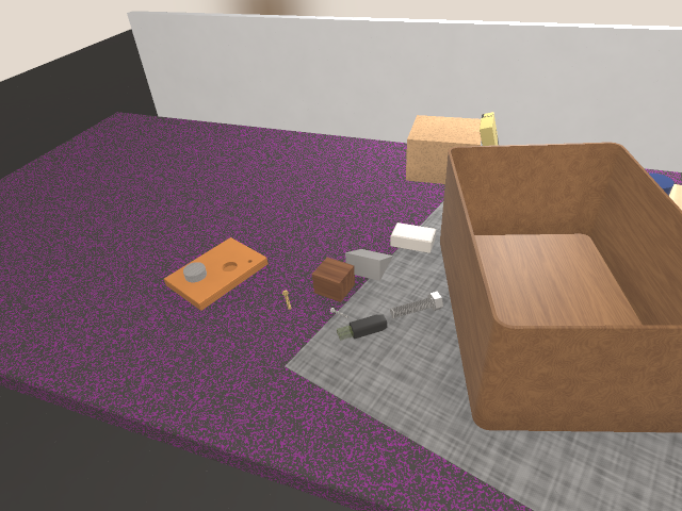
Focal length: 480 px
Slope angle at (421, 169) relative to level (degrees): 90 deg
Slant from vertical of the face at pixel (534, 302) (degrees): 90 deg
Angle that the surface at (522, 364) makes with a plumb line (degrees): 0 deg
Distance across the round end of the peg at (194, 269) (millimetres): 27 mm
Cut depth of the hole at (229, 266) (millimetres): 6 mm
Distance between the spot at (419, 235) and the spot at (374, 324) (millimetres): 162 mm
